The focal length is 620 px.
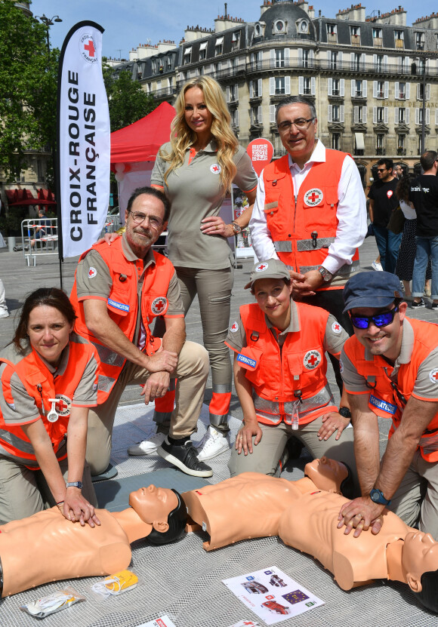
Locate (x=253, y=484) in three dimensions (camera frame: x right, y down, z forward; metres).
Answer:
(0.16, 0.78, 2.85)

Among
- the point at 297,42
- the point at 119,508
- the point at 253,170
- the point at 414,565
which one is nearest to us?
the point at 414,565

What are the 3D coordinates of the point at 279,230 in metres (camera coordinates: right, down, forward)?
(0.35, -0.48, 3.62)

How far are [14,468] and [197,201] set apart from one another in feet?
6.01

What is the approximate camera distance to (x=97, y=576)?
8.37 feet

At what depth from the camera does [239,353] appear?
11.2ft

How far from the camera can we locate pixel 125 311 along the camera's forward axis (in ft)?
11.1

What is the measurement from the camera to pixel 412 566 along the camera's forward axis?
7.33ft

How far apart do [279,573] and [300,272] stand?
1689 mm

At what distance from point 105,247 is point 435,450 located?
1976 millimetres

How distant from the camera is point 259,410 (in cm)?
346

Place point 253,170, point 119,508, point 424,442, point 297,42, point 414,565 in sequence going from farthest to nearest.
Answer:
point 297,42 → point 253,170 → point 119,508 → point 424,442 → point 414,565

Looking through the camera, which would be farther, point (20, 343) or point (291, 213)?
point (291, 213)

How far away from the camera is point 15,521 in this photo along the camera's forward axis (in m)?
2.55

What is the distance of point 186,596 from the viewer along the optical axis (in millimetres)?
2389

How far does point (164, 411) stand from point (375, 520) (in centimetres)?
172

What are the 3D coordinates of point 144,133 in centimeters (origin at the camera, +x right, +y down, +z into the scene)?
(-162, -393, 1357)

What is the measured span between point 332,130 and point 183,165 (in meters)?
56.3

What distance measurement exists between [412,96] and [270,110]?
51.2 ft

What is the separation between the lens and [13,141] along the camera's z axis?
31328mm

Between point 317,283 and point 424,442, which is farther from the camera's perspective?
point 317,283

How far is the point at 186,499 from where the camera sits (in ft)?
9.27

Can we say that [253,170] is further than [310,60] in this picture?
No
